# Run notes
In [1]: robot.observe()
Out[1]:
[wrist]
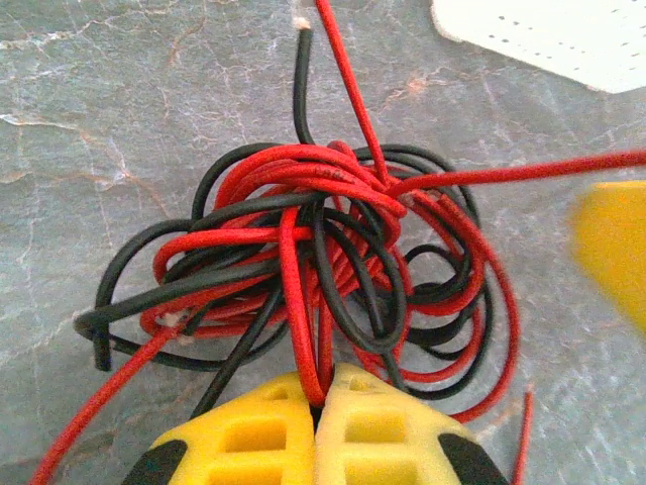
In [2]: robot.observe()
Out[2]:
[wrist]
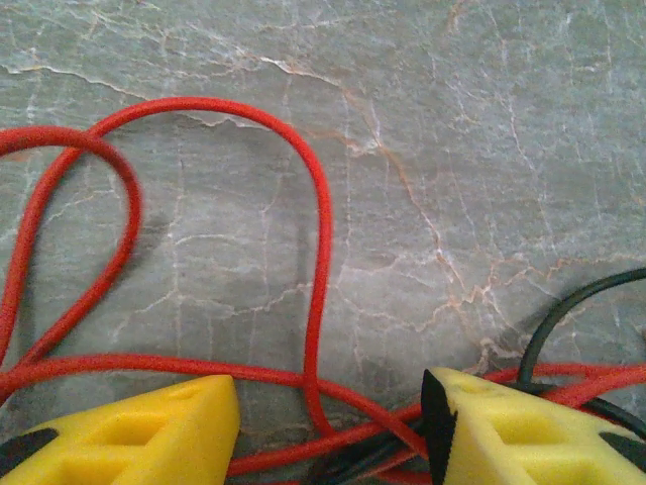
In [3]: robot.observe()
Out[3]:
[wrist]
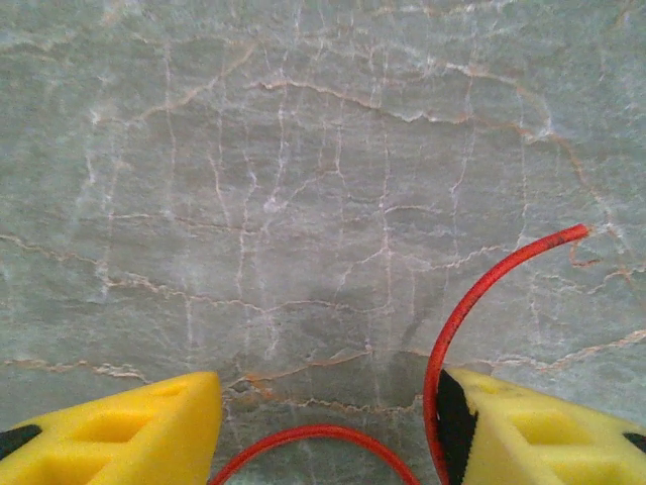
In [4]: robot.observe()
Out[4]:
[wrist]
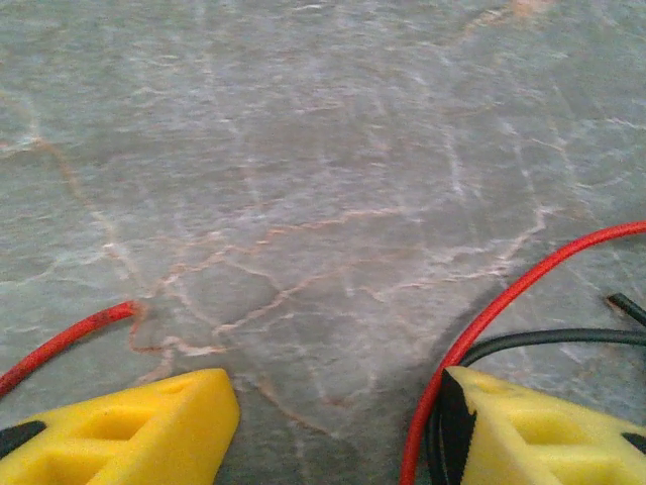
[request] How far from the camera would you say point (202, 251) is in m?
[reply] 0.101
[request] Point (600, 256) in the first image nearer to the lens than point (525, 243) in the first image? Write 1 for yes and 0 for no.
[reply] 1
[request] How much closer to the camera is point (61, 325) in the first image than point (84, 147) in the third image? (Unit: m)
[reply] 0.022
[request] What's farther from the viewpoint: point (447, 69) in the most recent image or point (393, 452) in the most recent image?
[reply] point (447, 69) in the most recent image
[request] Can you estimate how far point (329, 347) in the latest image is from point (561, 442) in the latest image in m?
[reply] 0.051
